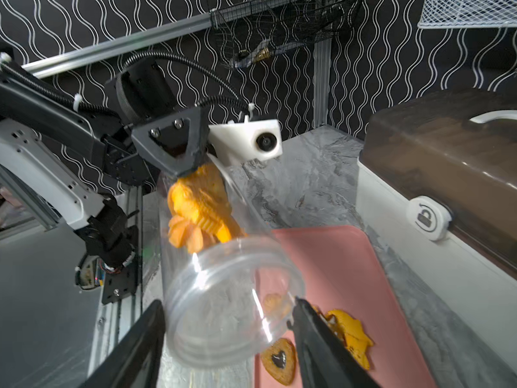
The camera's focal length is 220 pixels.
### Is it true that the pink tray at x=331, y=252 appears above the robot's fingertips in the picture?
yes

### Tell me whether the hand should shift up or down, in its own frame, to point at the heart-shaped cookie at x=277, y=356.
down

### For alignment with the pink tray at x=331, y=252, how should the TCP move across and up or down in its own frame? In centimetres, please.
right: 19.6, down: 20.5

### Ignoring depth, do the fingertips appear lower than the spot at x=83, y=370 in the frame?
no

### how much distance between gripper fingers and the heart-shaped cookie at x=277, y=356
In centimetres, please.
28.6

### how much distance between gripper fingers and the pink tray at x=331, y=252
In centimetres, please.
39.1

